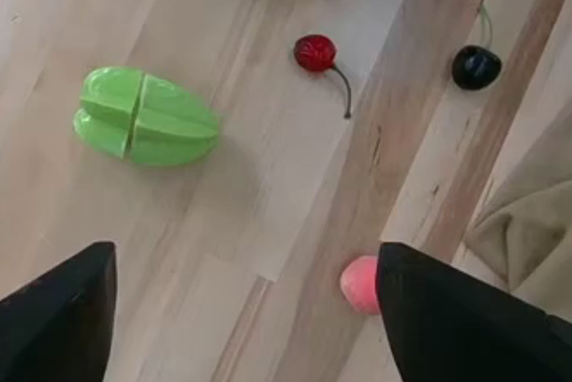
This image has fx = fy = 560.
To stop the pink ball @ (360,275) from being pushed sideways into the dark ball @ (477,66), which side of the pink ball @ (360,275) should a stopper go on, left or right, as the camera sees it?
Options: right | left
-> right
Facing the camera, which way do I nudge the red cherry @ (313,50) so it gets nearer the light green ridged fruit @ (144,120), my right or left?
Options: left | right
-> right
With left and right reversed by mistake, which of the dark ball @ (477,66) or the pink ball @ (360,275) would be picked as 'the one on the right'?
Options: the pink ball | the dark ball
-> the pink ball
Is the left half of the image free of the light green ridged fruit @ (144,120)?
Options: yes | no
-> no
